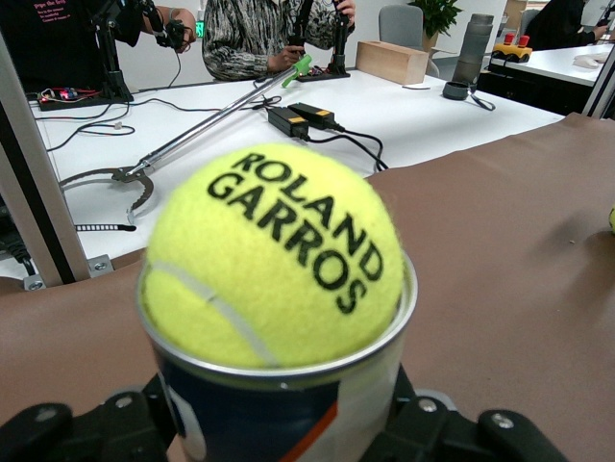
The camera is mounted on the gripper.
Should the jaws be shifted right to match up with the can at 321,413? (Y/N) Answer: Y.
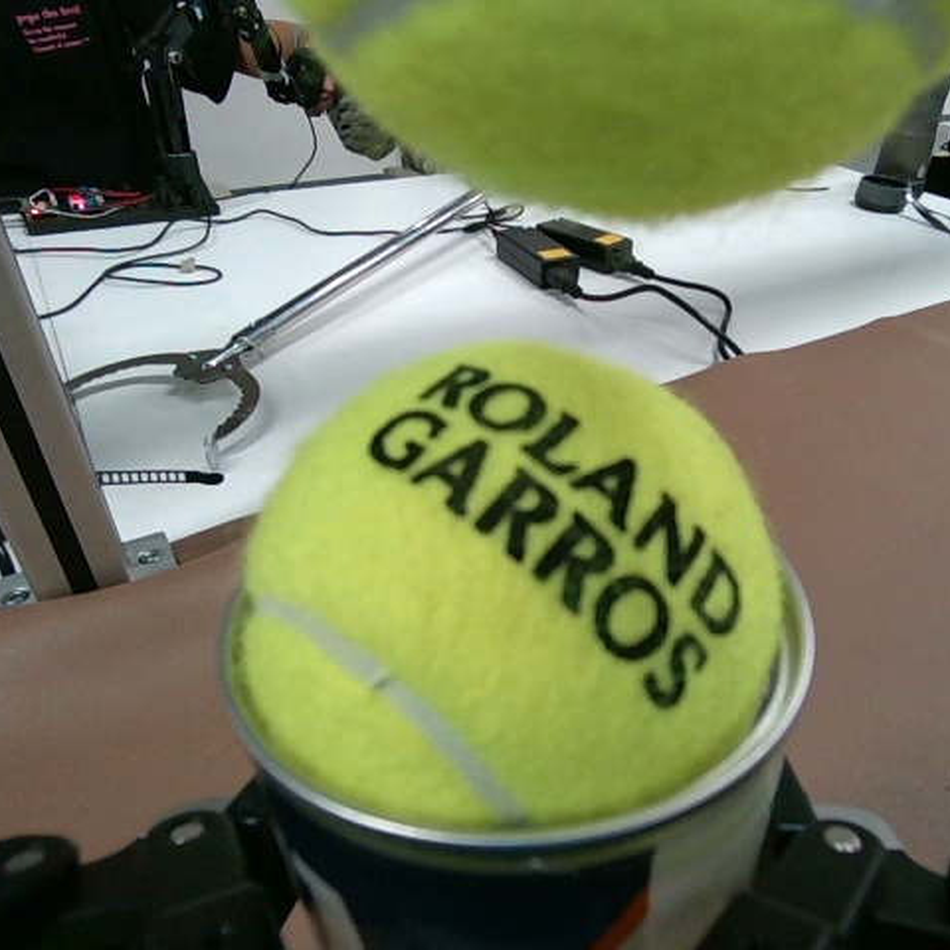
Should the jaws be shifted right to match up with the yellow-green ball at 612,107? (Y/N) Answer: Y.
